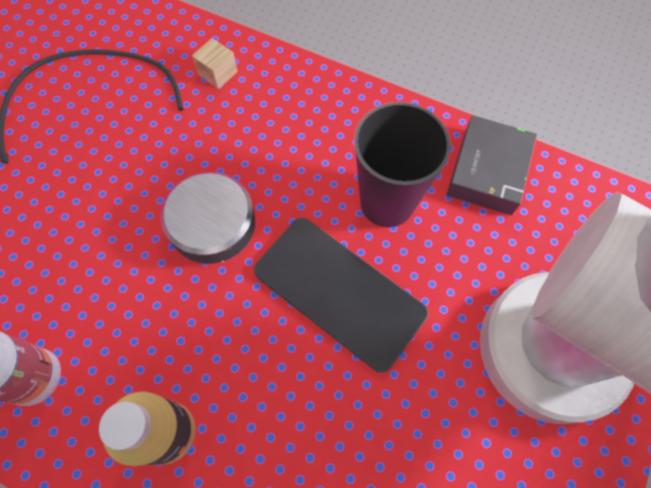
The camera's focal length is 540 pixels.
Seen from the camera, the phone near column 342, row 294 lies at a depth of 49.8 centimetres.
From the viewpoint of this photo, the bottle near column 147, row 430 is 36.9 centimetres away.
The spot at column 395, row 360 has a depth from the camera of 47.6 centimetres.
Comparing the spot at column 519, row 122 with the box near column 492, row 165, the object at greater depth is the spot at column 519, row 122.
